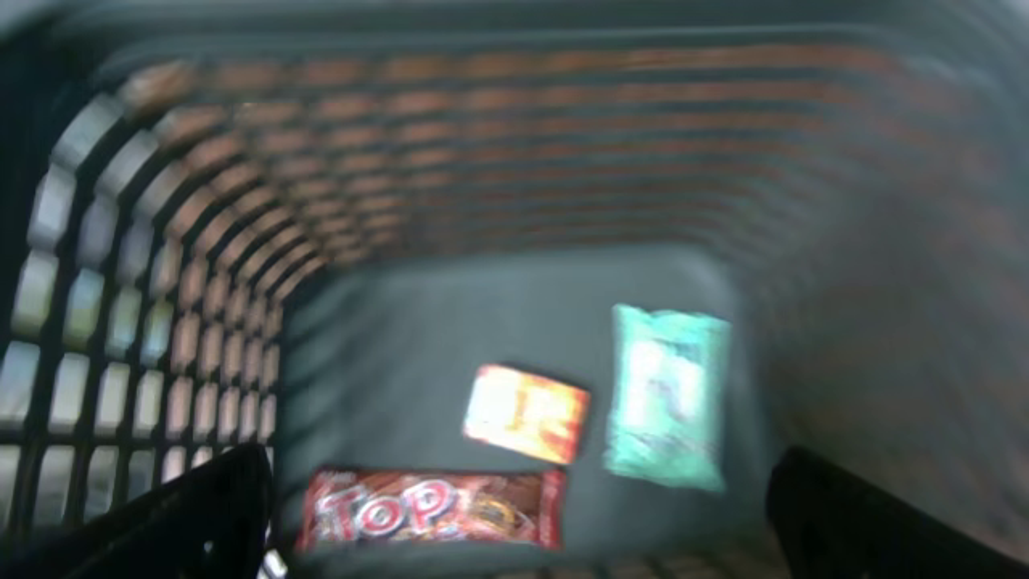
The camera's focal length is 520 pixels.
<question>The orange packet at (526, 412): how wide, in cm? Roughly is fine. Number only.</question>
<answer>6</answer>
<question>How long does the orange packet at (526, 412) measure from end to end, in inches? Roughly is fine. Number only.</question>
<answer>3</answer>
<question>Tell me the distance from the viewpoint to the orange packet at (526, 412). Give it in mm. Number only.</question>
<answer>375</answer>
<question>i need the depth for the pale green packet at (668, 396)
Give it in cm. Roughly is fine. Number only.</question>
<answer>38</answer>
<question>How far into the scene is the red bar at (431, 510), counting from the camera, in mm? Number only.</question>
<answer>351</answer>
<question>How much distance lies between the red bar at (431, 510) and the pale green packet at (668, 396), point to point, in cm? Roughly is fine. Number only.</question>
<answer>18</answer>
